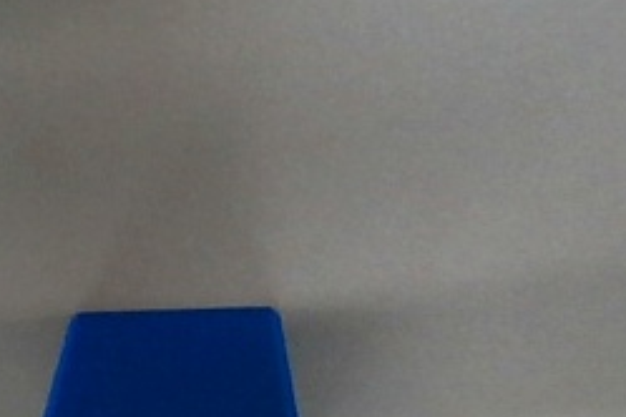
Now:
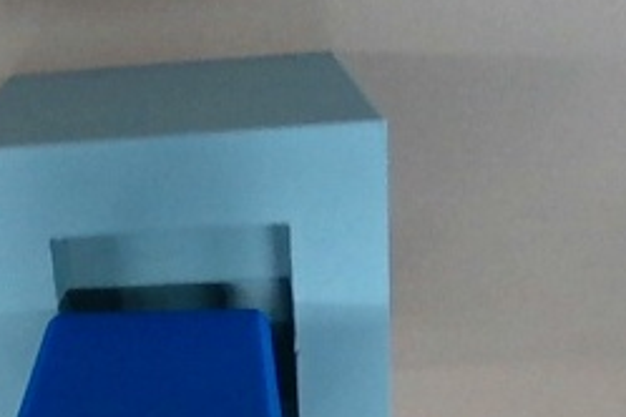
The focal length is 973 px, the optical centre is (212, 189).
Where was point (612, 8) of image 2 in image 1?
out of view
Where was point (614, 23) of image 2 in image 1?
out of view
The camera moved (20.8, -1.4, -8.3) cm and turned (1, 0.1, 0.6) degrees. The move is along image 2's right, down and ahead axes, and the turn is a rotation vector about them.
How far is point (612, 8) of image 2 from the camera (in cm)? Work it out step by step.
Match in image 1: out of view, so can't triangulate
Depth by eye ≈ 26.4 cm
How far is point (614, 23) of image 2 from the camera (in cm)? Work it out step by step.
Match in image 1: out of view, so can't triangulate
Depth by eye ≈ 26.5 cm
